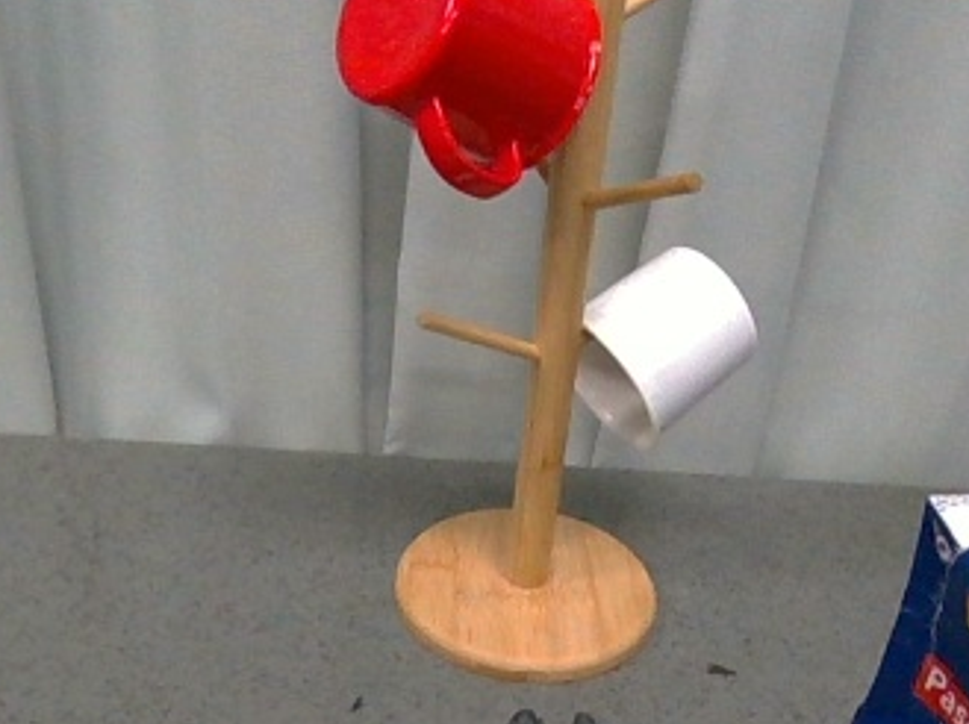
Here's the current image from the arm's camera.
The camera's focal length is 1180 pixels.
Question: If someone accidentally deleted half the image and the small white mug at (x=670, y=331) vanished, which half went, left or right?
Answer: Right.

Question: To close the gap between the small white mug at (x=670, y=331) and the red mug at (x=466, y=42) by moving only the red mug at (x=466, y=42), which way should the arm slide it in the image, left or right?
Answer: Right.

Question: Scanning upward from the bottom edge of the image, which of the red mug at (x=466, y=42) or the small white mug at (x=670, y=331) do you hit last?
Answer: The red mug.

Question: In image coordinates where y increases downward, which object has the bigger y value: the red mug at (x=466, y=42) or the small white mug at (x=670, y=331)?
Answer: The small white mug.

